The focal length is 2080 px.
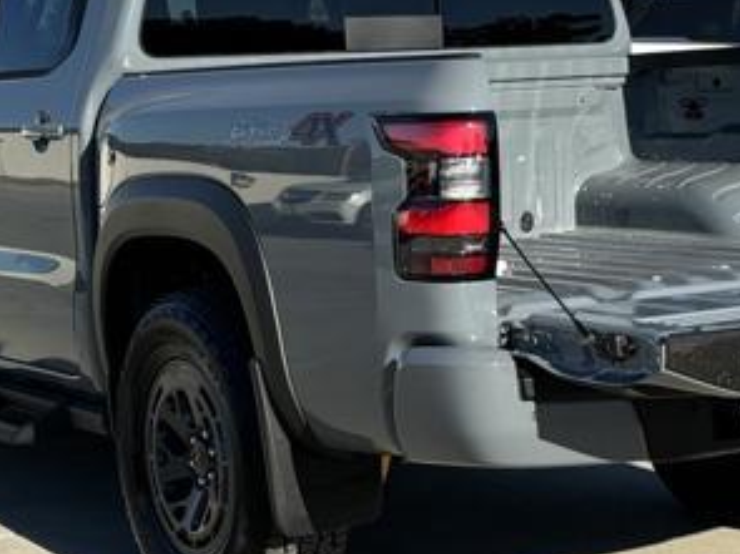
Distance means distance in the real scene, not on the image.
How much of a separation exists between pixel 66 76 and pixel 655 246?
1.77 m

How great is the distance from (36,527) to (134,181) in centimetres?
166

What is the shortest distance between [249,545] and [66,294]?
1189 mm

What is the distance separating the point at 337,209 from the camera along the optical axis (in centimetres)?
480

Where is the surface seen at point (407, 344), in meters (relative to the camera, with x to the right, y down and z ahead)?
(0.09, 0.15, 4.68)

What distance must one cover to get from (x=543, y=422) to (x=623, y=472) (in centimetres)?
279

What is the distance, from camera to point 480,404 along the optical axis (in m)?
4.60

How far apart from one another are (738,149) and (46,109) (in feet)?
6.75

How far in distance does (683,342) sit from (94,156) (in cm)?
218

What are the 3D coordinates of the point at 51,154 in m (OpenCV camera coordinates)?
(-0.93, -0.36, 6.10)

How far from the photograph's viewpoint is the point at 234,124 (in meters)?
5.20

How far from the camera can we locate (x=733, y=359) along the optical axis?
4.36 m

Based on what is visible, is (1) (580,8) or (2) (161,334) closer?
(2) (161,334)

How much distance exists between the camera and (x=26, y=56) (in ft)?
21.0

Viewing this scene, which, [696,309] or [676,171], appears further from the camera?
[676,171]

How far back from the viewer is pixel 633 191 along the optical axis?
6.27 m

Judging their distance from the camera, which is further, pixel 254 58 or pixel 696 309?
pixel 254 58

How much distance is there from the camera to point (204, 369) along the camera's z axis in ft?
17.6

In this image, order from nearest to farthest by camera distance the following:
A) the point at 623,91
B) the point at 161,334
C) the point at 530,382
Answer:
1. the point at 530,382
2. the point at 161,334
3. the point at 623,91

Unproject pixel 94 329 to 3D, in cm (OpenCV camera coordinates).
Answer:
(-79, 15, 596)

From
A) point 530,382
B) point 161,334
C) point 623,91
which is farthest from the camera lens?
point 623,91

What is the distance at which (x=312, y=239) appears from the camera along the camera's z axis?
4883 mm

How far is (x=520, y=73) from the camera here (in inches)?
245
